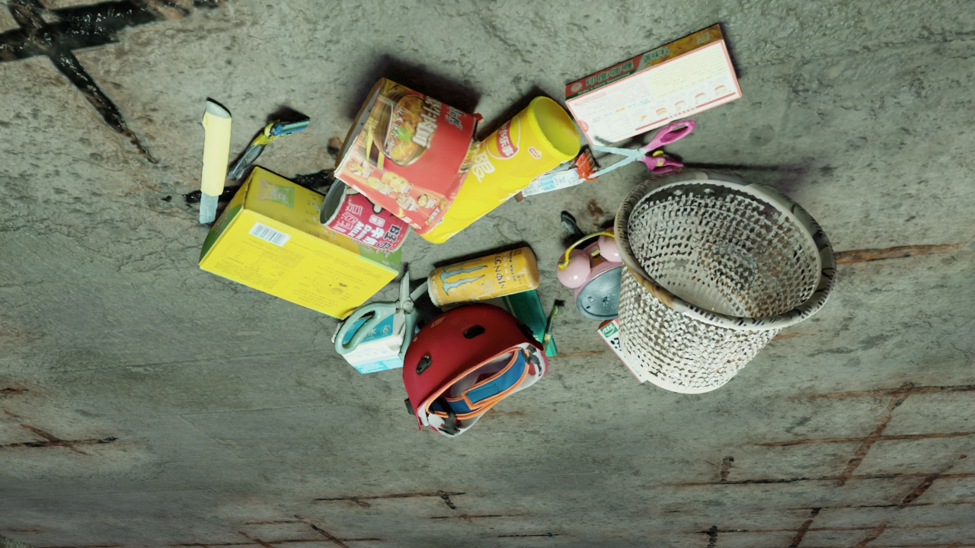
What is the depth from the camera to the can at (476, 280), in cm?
95.1
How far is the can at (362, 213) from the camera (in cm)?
83.4
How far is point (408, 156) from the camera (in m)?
0.65
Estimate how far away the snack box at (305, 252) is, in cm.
89.5
